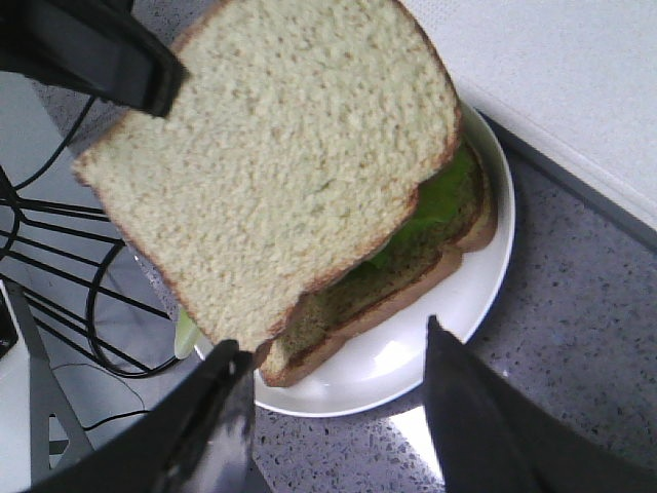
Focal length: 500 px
(1) Determine the axial distance between the fingertips and the plate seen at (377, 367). Use millimetres. Answer in a sentence.
Solution: The plate lies ahead of the gripper tips, along the gripper axis, by 98 millimetres.
(2) How much lateral travel brings the tool tip in line with the plate in millimetres? Answer in a sentence.
Solution: In the left-right direction, the plate is displaced from the claw by 20 millimetres to the right.
